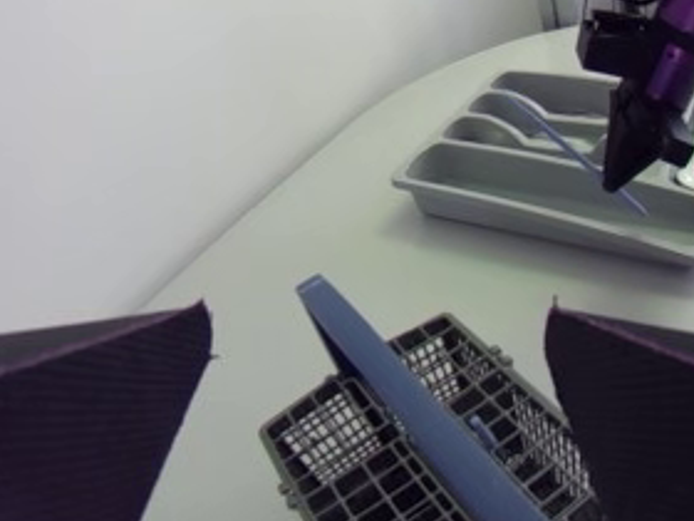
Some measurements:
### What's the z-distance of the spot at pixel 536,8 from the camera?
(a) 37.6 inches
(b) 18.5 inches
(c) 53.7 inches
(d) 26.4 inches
c

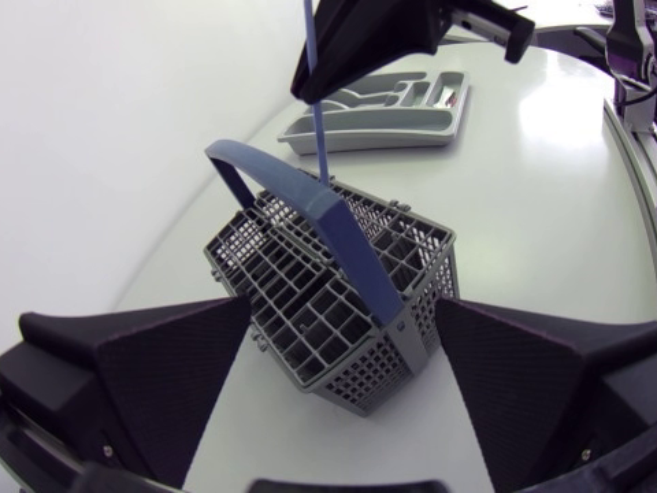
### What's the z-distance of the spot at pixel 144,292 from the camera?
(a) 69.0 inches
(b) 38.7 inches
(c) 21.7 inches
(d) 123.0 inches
c

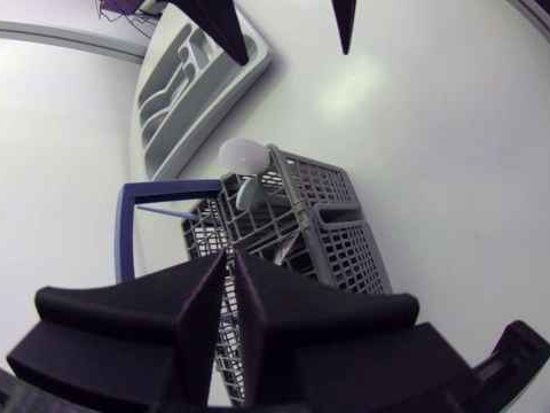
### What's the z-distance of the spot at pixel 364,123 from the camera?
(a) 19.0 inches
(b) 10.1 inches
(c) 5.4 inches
b

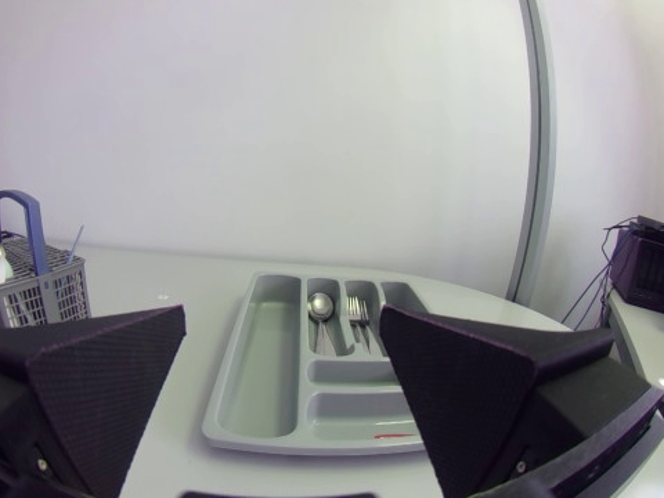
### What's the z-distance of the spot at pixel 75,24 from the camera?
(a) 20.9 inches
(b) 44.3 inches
a

